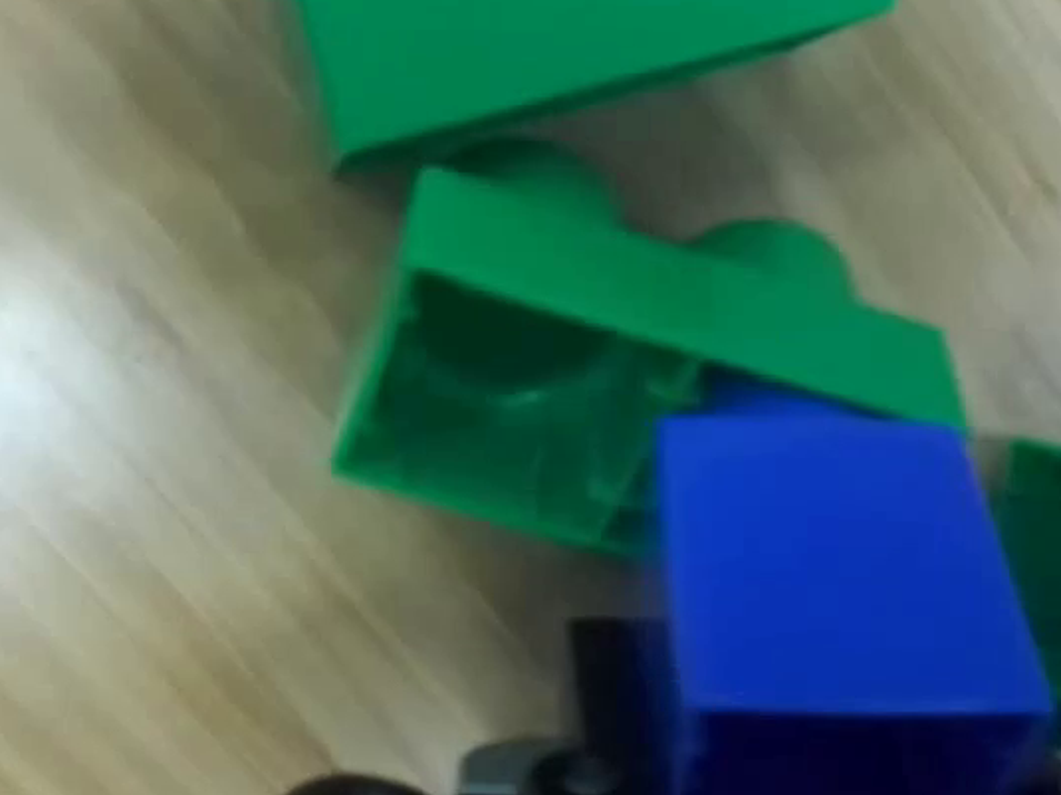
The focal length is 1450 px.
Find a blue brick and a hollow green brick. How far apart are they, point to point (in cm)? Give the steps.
Blue brick: at (861, 566), depth ≈ 13.2 cm
Hollow green brick: at (619, 294), depth ≈ 14.6 cm
Offset across the image ≈ 3.4 cm
Depth offset = 14.6 - 13.2 = 1.4 cm
Distance = sqrt(offset across the image^2 + depth offset^2) = sqrt(3.4^2 + 1.4^2) = 3.7 cm
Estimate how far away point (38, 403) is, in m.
0.179
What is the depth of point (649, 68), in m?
0.155
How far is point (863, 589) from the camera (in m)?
0.130
